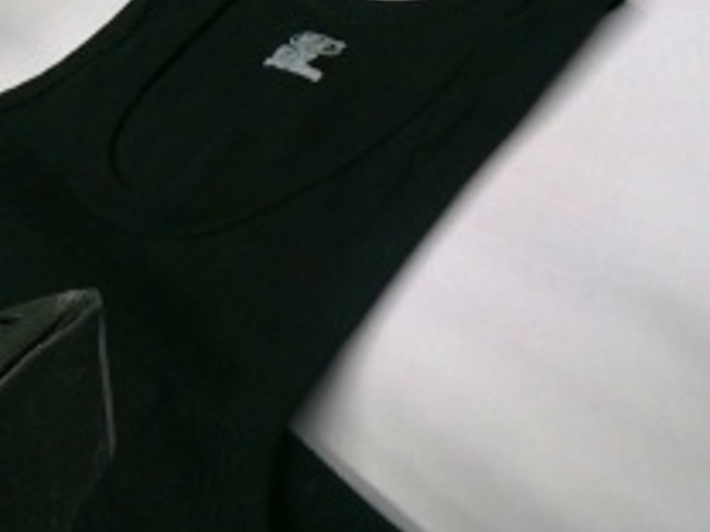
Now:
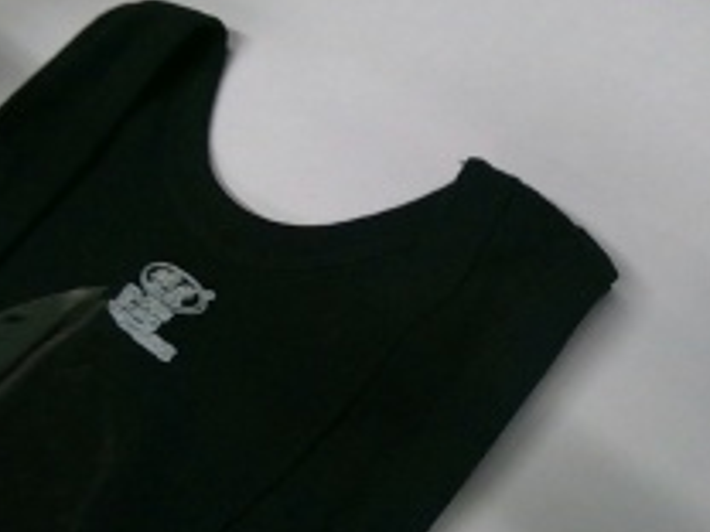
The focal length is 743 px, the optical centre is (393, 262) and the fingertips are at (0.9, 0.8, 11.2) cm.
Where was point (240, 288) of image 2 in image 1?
[362, 39]
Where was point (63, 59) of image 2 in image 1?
out of view
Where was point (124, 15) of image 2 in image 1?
out of view
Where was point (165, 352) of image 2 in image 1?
[314, 75]
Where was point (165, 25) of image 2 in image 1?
out of view
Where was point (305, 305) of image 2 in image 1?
[412, 37]
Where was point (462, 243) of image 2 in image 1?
out of view
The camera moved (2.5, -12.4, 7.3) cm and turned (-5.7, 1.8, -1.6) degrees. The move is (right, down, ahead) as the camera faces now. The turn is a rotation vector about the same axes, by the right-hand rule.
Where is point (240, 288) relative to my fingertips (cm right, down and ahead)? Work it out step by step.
Match in image 1: (362, 39)
Lens distortion: small
Corrected for the turn = (362, 39) rotated by (5.7, -1.8, 1.6) degrees = (345, -46)
Parallax in y = -46 - 288 = -334 px
Pixels from centre = -46 - 262 = -308 px
Depth = (focal length × move down - pixels from centre × move ahead) / parallax = (743 × (-12.4) - (-308) × 7.3) / (-334) = (-9213.2 - (-2248.4)) / (-334) = -6964.8 / (-334) = 20.9 cm
Right of the camera = (x - centre x) × depth / focal length = (240 - 393) × 20.9 / 743 = -4.3 cm
Down from the camera = (y - centre y) × depth / focal length = (288 - 262) × 20.9 / 743 = 0.7 cm
Offset = (right, down, depth) - fingertips = (-4.3, 0.7, 20.9) - (0.9, 0.8, 11.2) = (-5.2, -0.1, 9.7) cm
Would the fingertips close on that exact spot? no
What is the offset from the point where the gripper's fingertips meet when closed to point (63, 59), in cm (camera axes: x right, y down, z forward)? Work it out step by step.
Match in image 1: out of view, so can't triangulate
Estimated depth ≈ 26.3 cm
Right of the camera = (x - centre x) × depth / focal length = (63 - 393) × 26.3 / 743 = -11.7 cm
Down from the camera = (y - centre y) × depth / focal length = (59 - 262) × 26.3 / 743 = -7.2 cm
Offset = (right, down, depth) - fingertips = (-11.7, -7.2, 26.3) - (0.9, 0.8, 11.2) = (-12.6, -8.0, 15.1) cm
Would the fingertips close on that exact spot? no
